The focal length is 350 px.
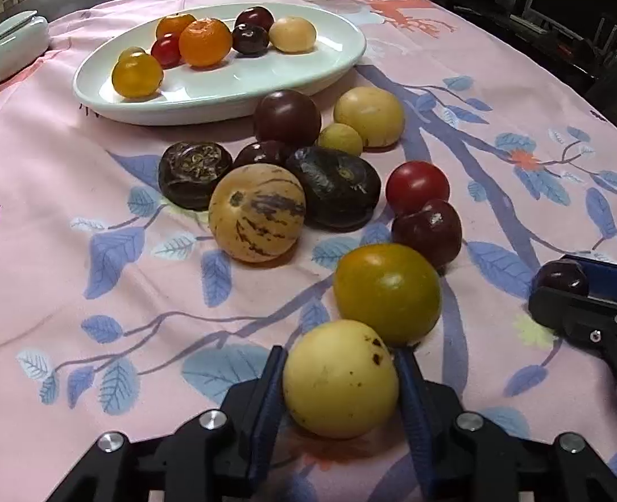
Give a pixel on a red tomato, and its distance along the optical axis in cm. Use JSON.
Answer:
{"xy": [417, 183], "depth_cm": 15.9}

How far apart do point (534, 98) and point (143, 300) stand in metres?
0.374

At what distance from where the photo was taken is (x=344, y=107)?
20.0cm

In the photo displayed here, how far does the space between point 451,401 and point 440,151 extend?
0.588 ft

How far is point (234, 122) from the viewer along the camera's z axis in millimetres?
218

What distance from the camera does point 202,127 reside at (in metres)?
0.214

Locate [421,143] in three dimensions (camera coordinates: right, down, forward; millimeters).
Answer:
(74, -73, 219)

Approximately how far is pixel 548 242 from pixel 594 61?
3.327 ft

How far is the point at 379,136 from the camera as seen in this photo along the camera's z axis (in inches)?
7.84

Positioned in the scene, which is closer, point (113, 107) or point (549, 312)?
point (549, 312)

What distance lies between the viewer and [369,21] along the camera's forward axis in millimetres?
371

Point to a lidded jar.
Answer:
(13, 46)

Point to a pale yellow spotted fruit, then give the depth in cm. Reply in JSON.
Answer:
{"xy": [340, 389], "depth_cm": 8.9}

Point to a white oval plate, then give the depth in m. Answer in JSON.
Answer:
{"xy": [328, 69], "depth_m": 0.206}

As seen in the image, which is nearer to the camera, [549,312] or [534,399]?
[534,399]

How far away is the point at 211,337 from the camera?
5.15 inches

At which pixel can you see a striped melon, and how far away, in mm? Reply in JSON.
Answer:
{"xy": [256, 212], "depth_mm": 131}

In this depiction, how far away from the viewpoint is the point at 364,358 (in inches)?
3.68

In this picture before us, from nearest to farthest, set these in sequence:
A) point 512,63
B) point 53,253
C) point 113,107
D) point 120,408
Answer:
point 120,408
point 53,253
point 113,107
point 512,63

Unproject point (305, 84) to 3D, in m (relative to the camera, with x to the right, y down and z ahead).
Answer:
(-0.003, -0.103, 0.199)

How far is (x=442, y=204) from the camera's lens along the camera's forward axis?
0.146 metres

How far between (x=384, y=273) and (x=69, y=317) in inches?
5.54

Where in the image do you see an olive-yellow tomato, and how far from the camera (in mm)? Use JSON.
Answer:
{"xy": [386, 295], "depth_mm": 116}
